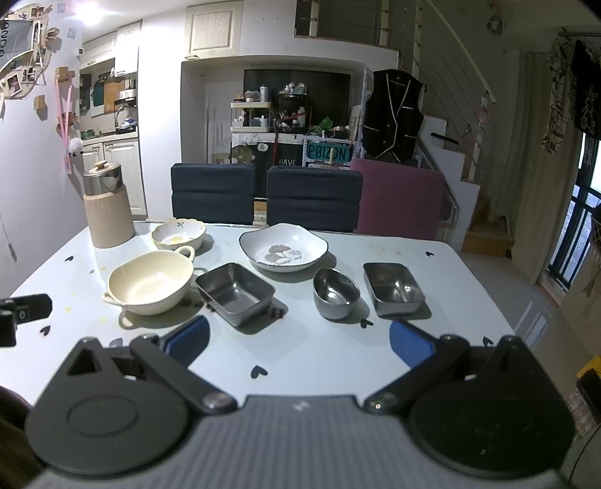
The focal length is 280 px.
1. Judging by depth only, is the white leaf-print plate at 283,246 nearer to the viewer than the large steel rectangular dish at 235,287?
Nope.
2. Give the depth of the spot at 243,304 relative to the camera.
0.538 meters.
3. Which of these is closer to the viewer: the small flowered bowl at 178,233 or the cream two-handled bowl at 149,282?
The cream two-handled bowl.
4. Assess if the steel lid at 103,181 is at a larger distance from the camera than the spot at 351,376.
Yep.
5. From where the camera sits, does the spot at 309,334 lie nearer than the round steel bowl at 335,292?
Yep.
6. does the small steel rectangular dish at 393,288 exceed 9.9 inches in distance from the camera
Yep.
